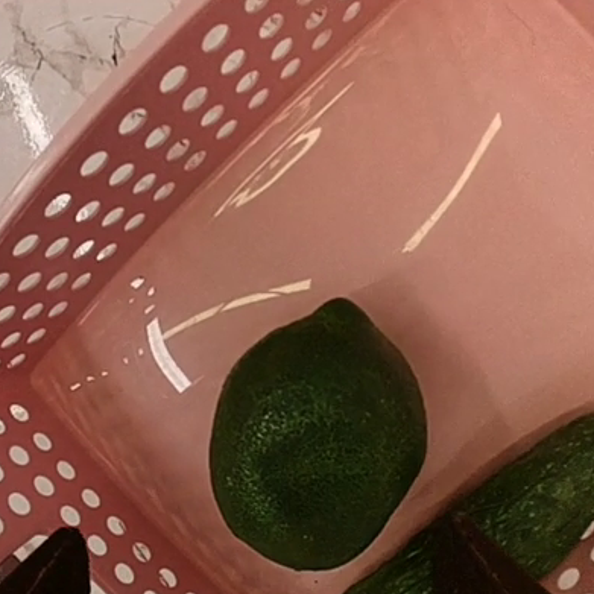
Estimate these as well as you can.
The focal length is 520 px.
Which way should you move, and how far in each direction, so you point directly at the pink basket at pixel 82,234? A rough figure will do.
left: 52 mm, up: 35 mm
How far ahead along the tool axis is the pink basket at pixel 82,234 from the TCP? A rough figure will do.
86 mm
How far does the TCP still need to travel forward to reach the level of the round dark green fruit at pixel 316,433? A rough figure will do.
41 mm
